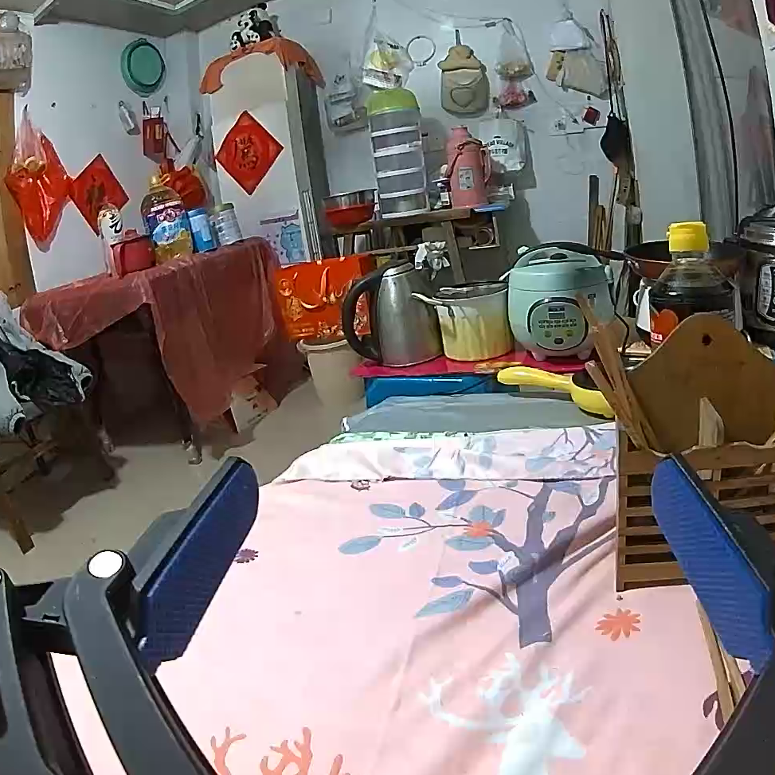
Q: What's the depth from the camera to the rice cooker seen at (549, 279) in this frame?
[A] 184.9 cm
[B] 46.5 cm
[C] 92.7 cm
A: C
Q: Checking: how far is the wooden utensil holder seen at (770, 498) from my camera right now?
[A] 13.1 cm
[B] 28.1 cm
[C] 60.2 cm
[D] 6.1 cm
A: B
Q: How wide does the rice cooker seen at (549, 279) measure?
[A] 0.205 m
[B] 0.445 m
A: A
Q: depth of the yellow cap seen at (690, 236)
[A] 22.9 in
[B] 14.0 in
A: B
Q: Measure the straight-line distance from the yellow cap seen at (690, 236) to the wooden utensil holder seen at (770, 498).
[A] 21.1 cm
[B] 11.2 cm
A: A
